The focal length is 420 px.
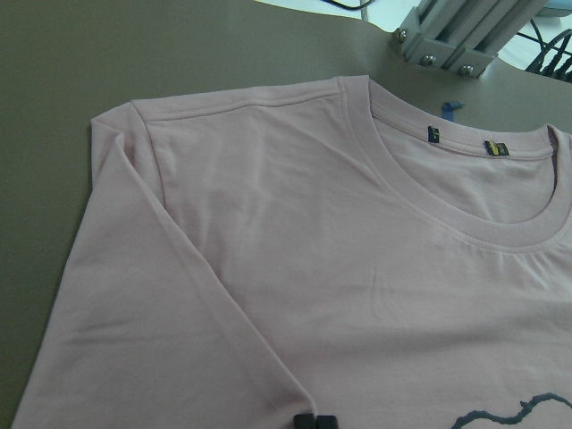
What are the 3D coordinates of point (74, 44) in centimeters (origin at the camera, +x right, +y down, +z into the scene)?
(-11.9, -9.7, 23.3)

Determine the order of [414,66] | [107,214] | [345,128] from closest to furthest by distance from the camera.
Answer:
[107,214]
[345,128]
[414,66]

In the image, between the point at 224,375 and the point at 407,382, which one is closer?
the point at 224,375

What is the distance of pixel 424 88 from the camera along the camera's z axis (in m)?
0.298

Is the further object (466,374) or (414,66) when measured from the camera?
(414,66)

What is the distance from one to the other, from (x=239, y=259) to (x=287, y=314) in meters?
0.036

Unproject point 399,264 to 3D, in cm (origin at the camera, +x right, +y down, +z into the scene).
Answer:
(6.3, 2.7, 23.4)

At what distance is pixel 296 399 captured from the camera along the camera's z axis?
0.609 ft

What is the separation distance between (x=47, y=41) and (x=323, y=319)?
0.212m

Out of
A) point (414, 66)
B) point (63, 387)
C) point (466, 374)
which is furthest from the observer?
point (414, 66)

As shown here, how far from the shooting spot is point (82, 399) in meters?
0.165

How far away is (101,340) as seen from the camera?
6.94 inches

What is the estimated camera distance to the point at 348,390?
0.648ft

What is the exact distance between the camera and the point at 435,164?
0.273 meters

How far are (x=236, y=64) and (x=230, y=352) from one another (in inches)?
6.79

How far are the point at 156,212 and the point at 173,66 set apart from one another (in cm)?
9.5

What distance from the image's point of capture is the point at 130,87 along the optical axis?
0.760 feet

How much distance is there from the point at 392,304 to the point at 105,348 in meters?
0.142

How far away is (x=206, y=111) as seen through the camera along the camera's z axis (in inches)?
9.43

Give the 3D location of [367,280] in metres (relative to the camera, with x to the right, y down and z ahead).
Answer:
(0.044, 0.034, 0.224)

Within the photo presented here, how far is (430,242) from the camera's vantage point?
0.247 meters

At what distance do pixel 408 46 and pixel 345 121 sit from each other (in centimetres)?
8.3

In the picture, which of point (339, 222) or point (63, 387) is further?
point (339, 222)
